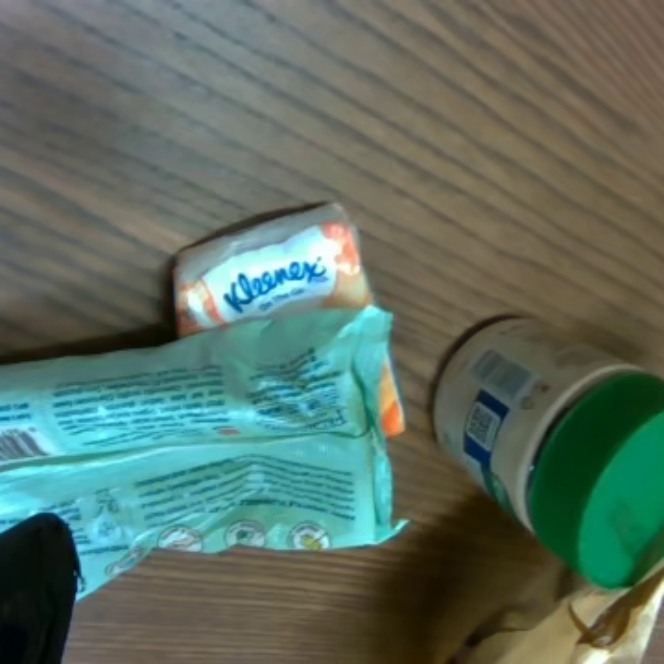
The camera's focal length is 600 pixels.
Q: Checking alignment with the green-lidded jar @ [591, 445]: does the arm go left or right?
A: Right.
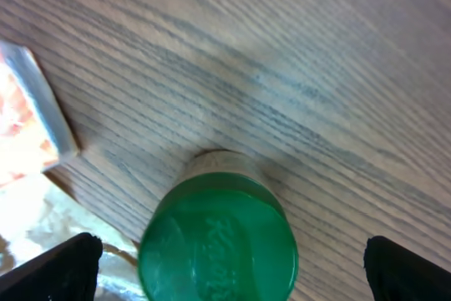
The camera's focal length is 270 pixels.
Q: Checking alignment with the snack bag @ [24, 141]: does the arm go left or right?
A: Left.
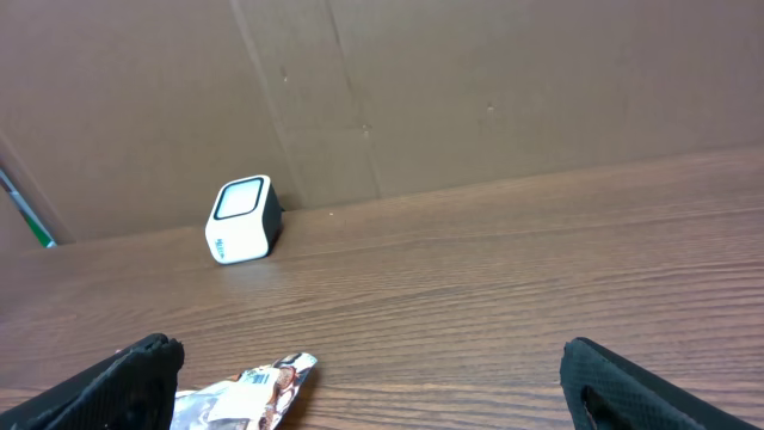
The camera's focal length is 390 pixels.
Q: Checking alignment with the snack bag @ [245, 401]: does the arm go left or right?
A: Left.
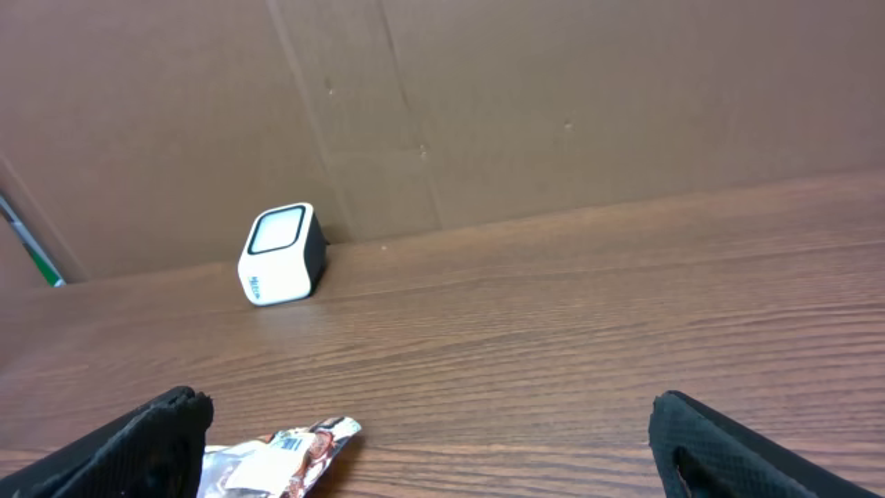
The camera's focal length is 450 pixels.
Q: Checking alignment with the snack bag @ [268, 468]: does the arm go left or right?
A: Left.
